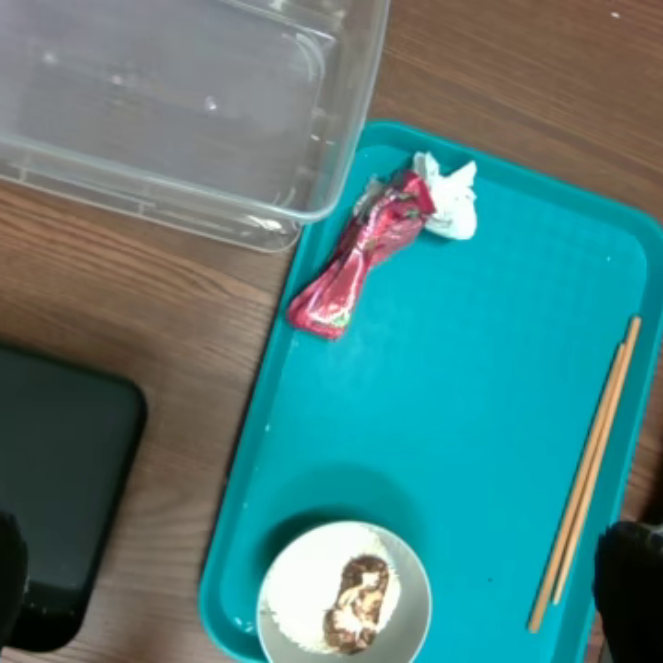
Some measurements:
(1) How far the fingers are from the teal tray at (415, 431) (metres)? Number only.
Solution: 0.380
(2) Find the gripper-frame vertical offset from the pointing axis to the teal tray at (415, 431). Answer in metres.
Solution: 0.200 down
